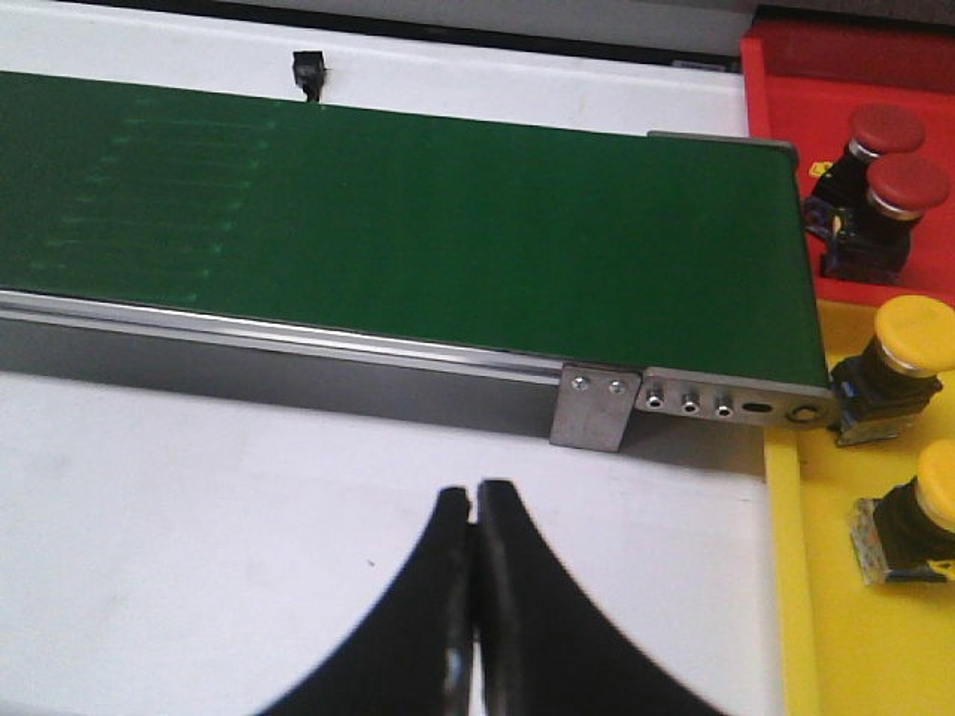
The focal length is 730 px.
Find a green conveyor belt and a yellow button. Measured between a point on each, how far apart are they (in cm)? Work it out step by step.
Green conveyor belt: pixel (637, 252), depth ≈ 33.6 cm
Yellow button: pixel (913, 324), depth ≈ 30.1 cm
Difference in the image plane ≈ 11.0 cm
Depth difference = 33.6 − 30.1 = 3.5 cm
Distance = √(difference in the image plane² + depth difference²) = √(11.0² + 3.5²) = 11.5 cm
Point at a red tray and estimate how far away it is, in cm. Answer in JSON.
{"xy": [811, 73], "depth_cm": 51.2}
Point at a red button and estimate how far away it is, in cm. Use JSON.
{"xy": [884, 127], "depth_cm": 37.5}
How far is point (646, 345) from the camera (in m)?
0.305
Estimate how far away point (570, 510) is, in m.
0.336
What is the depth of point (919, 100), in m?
0.501
